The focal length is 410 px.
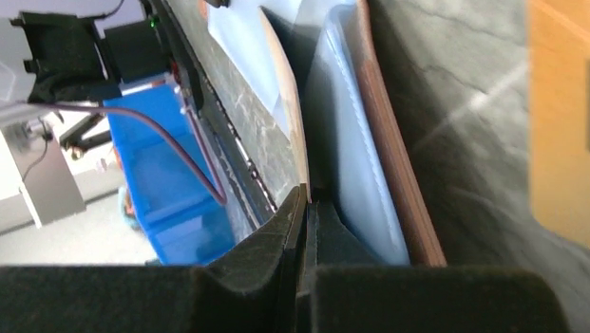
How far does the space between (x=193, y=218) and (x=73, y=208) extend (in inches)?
24.93

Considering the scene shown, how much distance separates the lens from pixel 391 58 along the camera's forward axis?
3.81 inches

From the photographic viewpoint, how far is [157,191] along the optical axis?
0.599 m

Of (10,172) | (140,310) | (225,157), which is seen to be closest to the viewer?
(140,310)

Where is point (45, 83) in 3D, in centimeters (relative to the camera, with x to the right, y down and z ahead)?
(-23.7, -8.0, 40.4)

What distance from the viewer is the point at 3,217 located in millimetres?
3010

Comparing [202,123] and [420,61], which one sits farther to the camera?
[202,123]

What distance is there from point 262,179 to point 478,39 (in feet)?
0.795

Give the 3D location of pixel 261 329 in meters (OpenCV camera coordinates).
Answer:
(-0.004, 0.020, 0.052)

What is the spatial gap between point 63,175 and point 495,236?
1173mm

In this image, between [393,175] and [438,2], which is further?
[393,175]

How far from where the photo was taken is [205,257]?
2.280ft

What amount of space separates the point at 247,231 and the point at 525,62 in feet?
1.419

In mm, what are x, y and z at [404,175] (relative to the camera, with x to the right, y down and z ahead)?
(26, 2, 95)

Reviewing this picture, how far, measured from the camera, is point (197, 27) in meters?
0.329

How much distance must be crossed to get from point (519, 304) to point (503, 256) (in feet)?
0.206

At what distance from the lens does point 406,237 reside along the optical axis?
0.102m

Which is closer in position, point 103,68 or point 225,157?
point 225,157

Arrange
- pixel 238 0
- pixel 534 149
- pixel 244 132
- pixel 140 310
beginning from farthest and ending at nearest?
pixel 244 132 → pixel 238 0 → pixel 534 149 → pixel 140 310

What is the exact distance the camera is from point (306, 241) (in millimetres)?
99

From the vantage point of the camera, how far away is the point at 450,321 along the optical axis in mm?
30

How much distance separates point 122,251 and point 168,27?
2847 mm

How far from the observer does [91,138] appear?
1.442 metres
